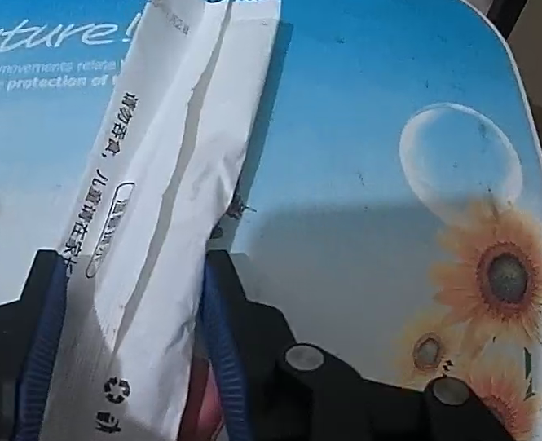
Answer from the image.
[request] Checking: how far is the point at (63,225) from my camera right now, in cm? Round it.
[reply] 13 centimetres
[request] Tell me how far into the scene the point at (486,435) sits, measured from the camera. Answer in cm. Round it.
[reply] 7 centimetres
[request] what is distance of the point at (197,63) to the camera
Answer in cm. Round it.
[reply] 15 centimetres
[request] does the point at (306,268) sit further than 8.4 centimetres away from the lens
[reply] Yes
[request] Please give distance of the point at (486,435) from the point at (197,63). Answer in cm. Round it.
[reply] 13 centimetres
[request] Would you say the point at (180,142) sits under 30 centimetres away from the camera?
[reply] Yes
[request] please estimate depth for the point at (535,280)
Answer in cm. Round it.
[reply] 15 centimetres
[request] Distance of the point at (360,212) relative to the point at (535,280), in cm? Round it.
[reply] 7 centimetres
